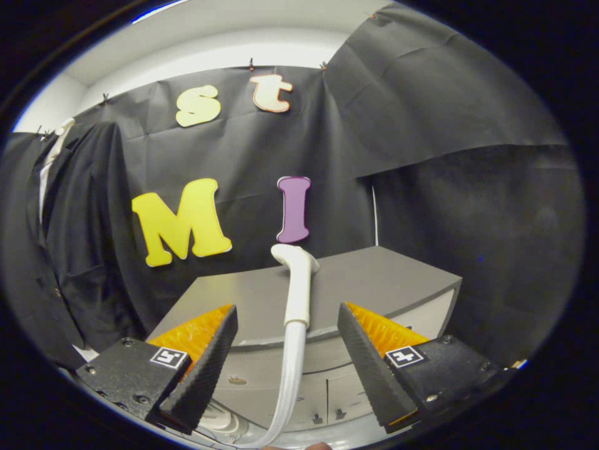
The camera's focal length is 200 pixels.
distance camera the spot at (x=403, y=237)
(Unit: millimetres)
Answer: About 655mm from the camera.
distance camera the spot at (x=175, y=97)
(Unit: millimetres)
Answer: About 595mm from the camera.
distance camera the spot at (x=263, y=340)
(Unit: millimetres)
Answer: About 210mm from the camera.
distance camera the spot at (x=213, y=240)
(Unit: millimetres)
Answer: About 693mm from the camera.
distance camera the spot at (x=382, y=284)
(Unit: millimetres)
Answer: About 320mm from the camera.
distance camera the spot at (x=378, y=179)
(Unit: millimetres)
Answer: About 713mm from the camera.
